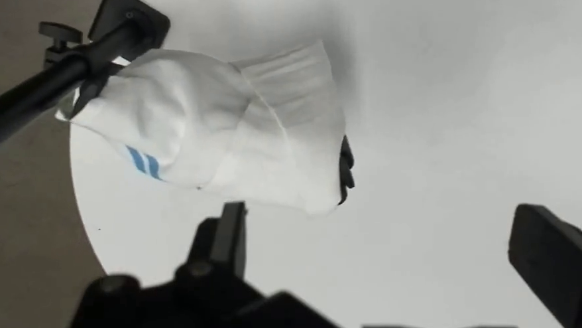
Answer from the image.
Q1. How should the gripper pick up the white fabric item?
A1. Pinch a loose fold of the fabric and lift it gently, keeping clear of the black metal stand.

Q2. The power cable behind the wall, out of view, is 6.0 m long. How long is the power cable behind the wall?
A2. The power cable behind the wall is 6.0 m long.

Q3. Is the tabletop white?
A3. Yes, it is white.

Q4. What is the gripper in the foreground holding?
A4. Nothing, its jaws are open and empty.

Q5. From the camera's point of view, which is nearer: point (22, 285) or point (67, 58)?
A5. Point (67, 58).

Q6. Point (123, 173) or the cloth at (231, 125), which one's closer?
A6. The cloth at (231, 125).

Q7. Say whether point (178, 56) is located less than 20 centimetres from the camera that shot this.
A7. No.

